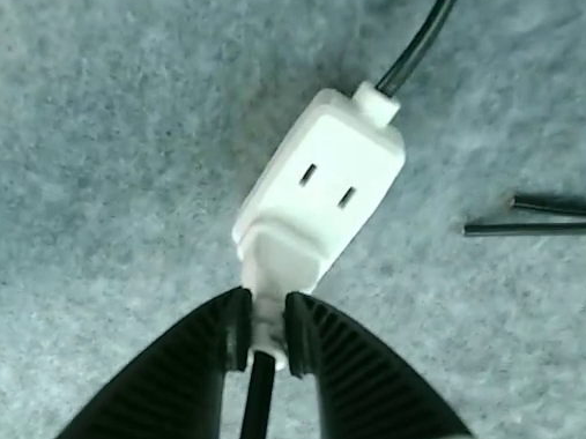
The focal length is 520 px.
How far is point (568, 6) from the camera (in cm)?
13.2
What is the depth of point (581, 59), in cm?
13.7
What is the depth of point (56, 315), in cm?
17.9
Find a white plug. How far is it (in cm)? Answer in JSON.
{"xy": [339, 160], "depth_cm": 12.4}
